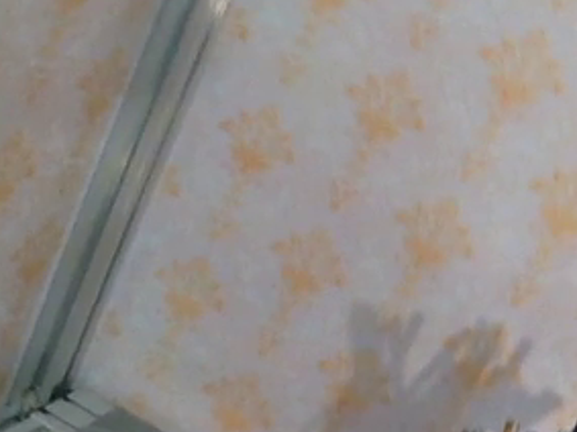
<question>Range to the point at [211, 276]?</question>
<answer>23.8 inches</answer>
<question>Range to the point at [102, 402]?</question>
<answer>24.4 inches</answer>
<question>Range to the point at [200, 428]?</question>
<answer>24.3 inches</answer>
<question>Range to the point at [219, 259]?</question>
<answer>23.7 inches</answer>
